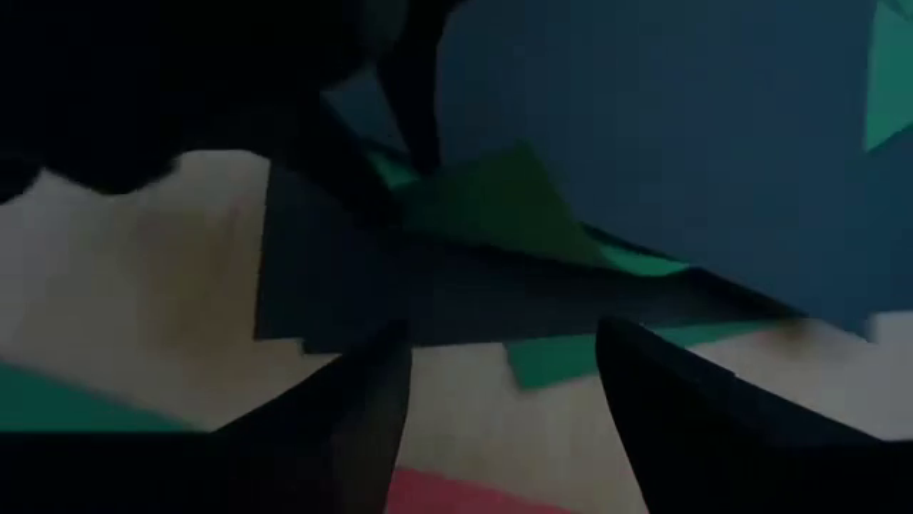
(1) Is the green paper sheet at pixel (889, 104) left or right of the robot hand?
A. left
B. right
Solution: B
(2) What's the along-axis gap between the gripper tips and the green paper sheet at pixel (889, 104)?
A. 283 millimetres
B. 132 millimetres
Solution: B
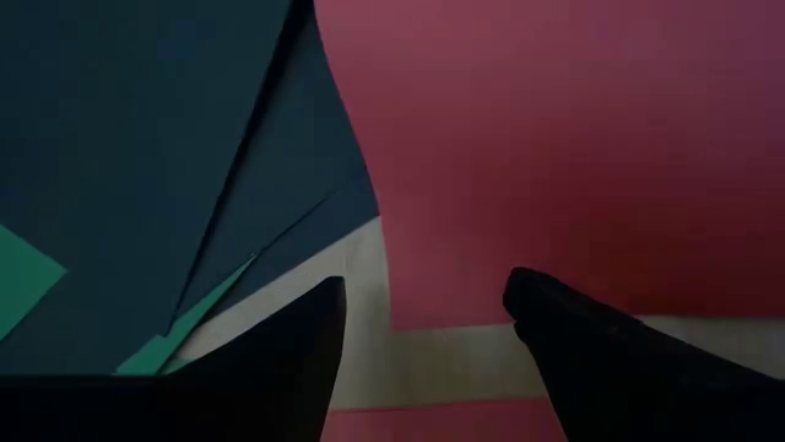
(3) Is the green paper sheet at pixel (31, 271) left or right of the robot hand?
A. right
B. left
Solution: B
(4) What's the along-axis gap between the gripper tips and the red sheet at pixel (568, 122)? Roughly is fine.
Solution: 18 millimetres
